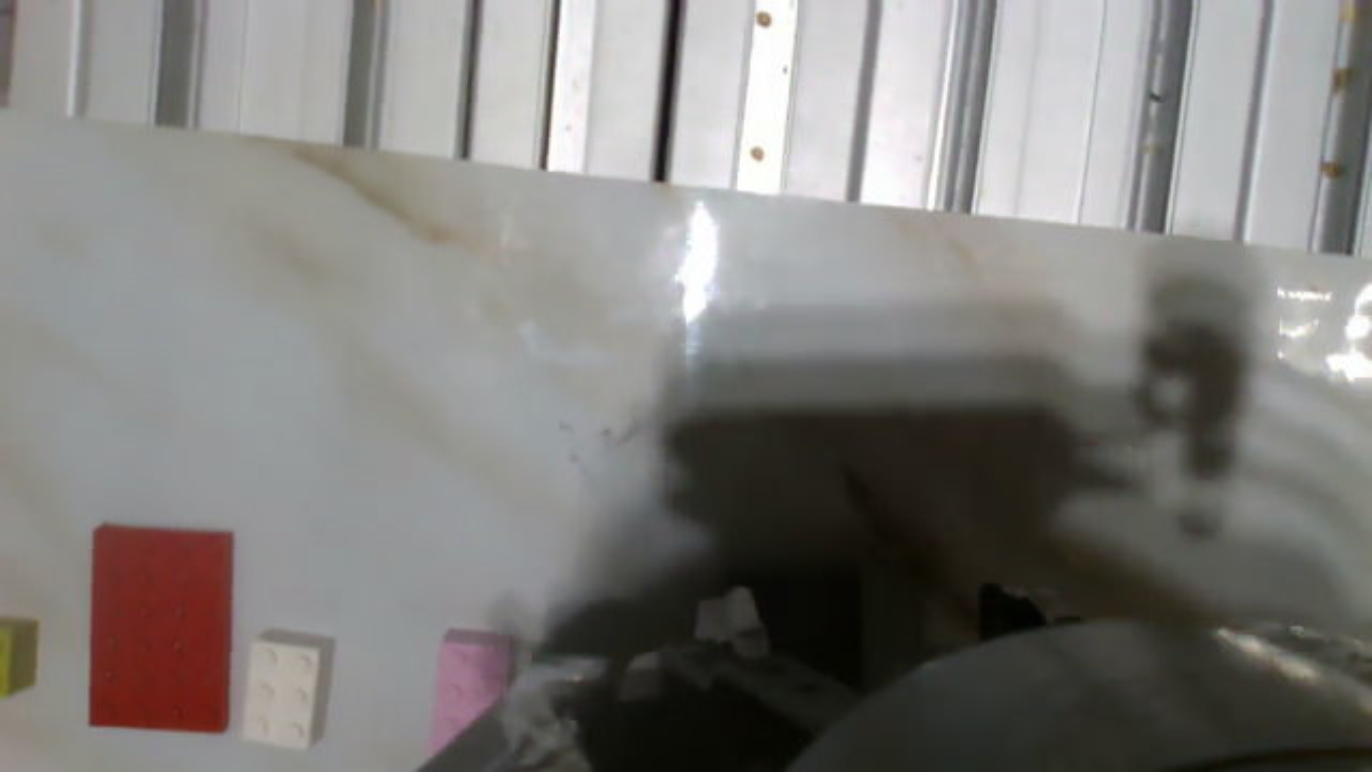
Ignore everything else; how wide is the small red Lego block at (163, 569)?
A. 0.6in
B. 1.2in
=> B
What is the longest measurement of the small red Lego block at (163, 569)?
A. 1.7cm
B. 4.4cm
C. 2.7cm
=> B
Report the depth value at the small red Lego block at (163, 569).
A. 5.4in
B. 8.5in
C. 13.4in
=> B
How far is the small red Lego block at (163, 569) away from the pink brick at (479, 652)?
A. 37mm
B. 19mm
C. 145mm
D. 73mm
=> D
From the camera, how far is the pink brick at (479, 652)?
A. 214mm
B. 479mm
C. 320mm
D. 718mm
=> A
